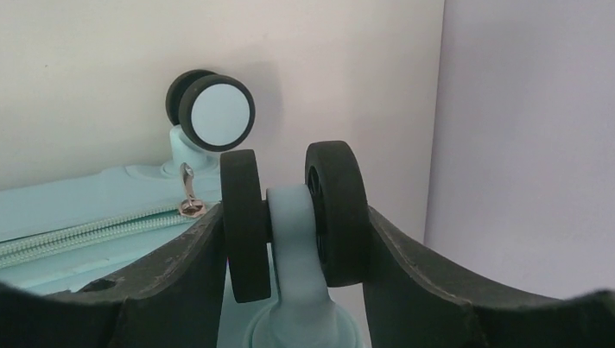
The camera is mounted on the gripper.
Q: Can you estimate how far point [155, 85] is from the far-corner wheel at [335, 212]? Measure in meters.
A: 0.213 m
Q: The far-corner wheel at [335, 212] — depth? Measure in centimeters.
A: 12.9 cm
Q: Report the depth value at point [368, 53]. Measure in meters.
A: 0.356 m
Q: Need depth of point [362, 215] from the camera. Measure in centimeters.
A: 12.9 cm
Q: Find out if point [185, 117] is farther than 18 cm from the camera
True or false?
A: true
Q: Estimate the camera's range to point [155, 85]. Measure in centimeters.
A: 28.1 cm
